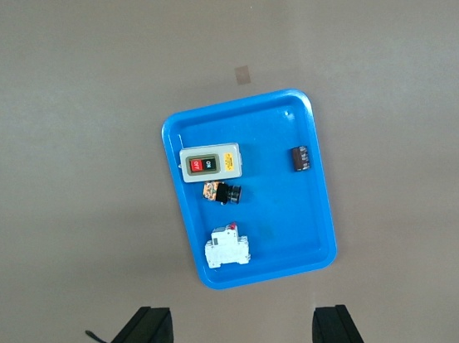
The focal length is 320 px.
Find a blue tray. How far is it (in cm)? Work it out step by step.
Pixel: (314, 214)
Endpoints: (232, 101), (269, 279)
Size in the image = √((269 - 232)² + (279 - 101)²) = 182 px
True size ≈ 33.2 cm
Depth = focal length · true size / size in the image = 320 · 33.2 / 182 = 58.4 cm
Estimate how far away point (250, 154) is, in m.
0.59
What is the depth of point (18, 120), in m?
0.57
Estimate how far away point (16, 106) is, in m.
0.57
